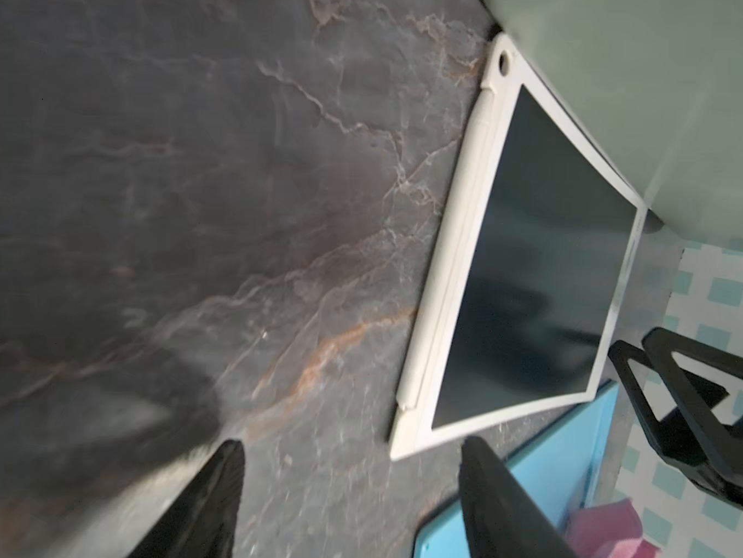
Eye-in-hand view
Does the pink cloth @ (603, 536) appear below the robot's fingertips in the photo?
yes
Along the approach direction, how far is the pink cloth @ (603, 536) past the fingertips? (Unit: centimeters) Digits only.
11.8
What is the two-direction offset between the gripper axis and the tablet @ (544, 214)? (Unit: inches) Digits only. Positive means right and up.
3.9, 0.8
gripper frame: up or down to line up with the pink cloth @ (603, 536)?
down
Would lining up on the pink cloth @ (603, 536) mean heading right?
yes
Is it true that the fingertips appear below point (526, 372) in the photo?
yes
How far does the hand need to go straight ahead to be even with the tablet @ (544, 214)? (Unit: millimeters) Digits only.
114
